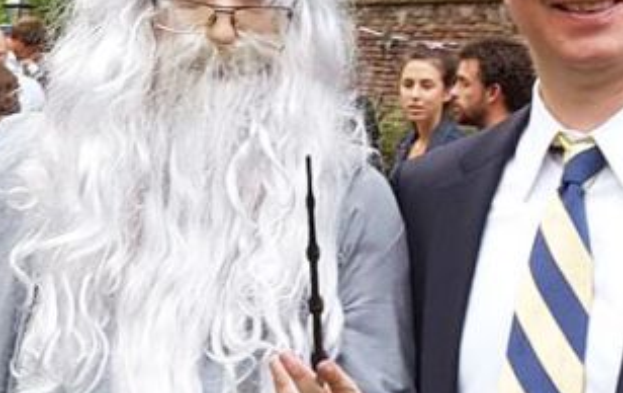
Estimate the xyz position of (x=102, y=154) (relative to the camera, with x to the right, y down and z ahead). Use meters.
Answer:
(-0.32, -0.06, 2.90)

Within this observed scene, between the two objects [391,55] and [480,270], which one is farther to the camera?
[391,55]

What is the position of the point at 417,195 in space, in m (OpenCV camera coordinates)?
(0.16, 0.00, 2.95)

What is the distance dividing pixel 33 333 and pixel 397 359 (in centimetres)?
53

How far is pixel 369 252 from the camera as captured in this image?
2834 mm

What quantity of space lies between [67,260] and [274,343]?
0.33 m

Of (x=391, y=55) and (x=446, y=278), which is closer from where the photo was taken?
(x=446, y=278)

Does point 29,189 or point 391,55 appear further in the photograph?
point 391,55

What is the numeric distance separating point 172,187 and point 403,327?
0.41 meters

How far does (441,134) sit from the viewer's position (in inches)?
336

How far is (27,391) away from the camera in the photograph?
2.75 m

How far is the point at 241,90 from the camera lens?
2.92 meters

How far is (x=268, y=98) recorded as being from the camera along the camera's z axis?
2.93 metres

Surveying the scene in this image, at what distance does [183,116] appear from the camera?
294 centimetres

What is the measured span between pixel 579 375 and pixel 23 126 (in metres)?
1.00

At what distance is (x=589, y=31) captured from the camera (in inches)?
104

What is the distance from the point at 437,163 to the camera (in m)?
2.97

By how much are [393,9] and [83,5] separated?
568 inches

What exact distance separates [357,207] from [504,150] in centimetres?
23

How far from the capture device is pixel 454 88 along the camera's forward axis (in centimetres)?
860

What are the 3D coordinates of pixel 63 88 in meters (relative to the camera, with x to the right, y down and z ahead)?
(-0.38, -0.17, 2.98)
